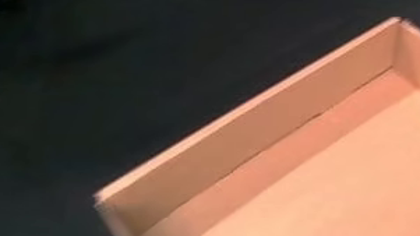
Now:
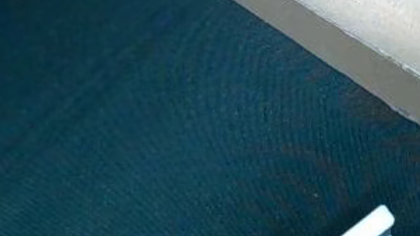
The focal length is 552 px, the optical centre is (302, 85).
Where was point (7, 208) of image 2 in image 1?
out of view
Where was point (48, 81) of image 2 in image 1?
out of view
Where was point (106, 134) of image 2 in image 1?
out of view
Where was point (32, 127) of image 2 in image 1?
out of view
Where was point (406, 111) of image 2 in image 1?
out of view
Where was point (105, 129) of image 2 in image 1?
out of view
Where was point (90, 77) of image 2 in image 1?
out of view
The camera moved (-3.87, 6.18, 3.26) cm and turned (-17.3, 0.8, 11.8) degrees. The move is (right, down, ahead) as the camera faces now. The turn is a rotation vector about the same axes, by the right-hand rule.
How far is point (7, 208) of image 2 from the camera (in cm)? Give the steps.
In image 1: out of view, so can't triangulate
Estimated depth ≈ 21.8 cm
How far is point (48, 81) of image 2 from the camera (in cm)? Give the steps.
In image 1: out of view, so can't triangulate
Estimated depth ≈ 24.3 cm
